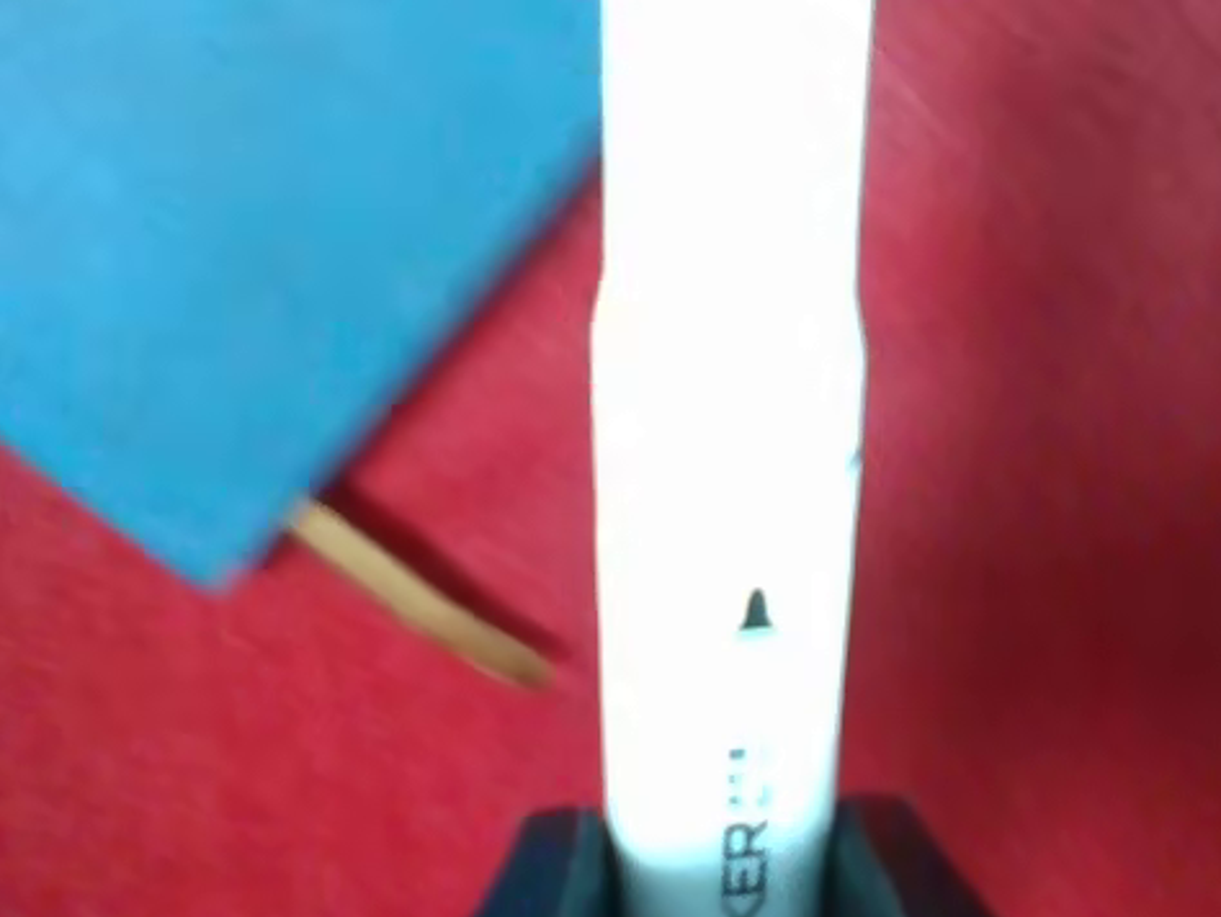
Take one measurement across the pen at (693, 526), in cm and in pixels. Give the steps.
True size ≈ 1.6 cm
Edges: (597, 525), (855, 530)
Size in the image = sqrt((855 - 597)^2 + (530 - 525)^2) = 258 px
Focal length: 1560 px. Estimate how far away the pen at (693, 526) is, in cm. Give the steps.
Depth = focal length * true size / size in the image = 1560 * 1.6 / 258 = 9.7 cm
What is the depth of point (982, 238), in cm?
21.9
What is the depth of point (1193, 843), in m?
0.25
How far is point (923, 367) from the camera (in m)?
0.22
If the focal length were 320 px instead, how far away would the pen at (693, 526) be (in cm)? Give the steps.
Depth = focal length * true size / size in the image = 320 * 1.6 / 258 = 2.0 cm
